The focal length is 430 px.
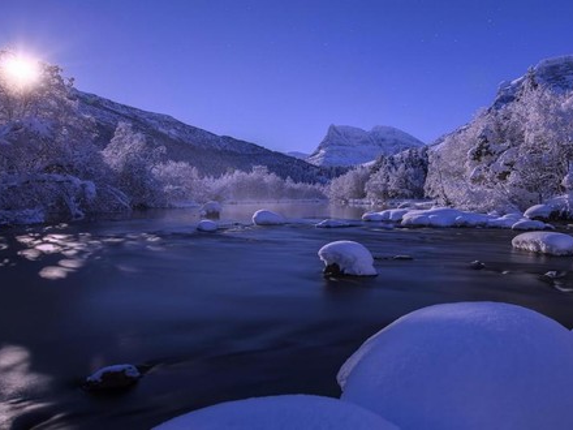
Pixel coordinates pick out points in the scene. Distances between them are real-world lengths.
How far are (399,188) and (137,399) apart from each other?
2790 inches

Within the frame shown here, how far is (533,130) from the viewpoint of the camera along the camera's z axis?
25136 millimetres

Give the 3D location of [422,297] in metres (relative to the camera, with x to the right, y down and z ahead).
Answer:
(2.22, 1.35, 6.84)

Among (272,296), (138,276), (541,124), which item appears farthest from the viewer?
(541,124)

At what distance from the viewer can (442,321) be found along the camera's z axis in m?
2.64

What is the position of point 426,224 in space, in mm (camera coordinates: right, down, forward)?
(7061, 496, 21131)

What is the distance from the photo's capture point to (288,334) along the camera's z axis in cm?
514

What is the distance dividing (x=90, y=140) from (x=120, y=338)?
101ft

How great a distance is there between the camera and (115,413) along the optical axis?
11.0 ft

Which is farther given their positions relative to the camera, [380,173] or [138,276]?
[380,173]

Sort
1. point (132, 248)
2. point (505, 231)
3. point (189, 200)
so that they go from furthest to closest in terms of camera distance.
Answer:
point (189, 200) → point (505, 231) → point (132, 248)

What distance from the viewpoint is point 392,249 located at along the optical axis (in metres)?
13.0

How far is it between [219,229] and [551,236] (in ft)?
44.7

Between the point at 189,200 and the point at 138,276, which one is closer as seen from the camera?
the point at 138,276

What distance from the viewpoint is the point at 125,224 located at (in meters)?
22.9

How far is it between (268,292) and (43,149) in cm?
1888

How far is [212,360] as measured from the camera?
436 cm

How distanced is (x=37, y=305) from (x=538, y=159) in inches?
1066

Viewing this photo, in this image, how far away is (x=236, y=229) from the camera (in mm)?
20102

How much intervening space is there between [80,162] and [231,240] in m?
14.4

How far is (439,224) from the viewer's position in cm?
2073

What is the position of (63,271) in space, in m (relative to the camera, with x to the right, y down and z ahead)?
(-4.63, 1.19, 9.64)

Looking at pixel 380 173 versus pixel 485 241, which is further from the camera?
pixel 380 173
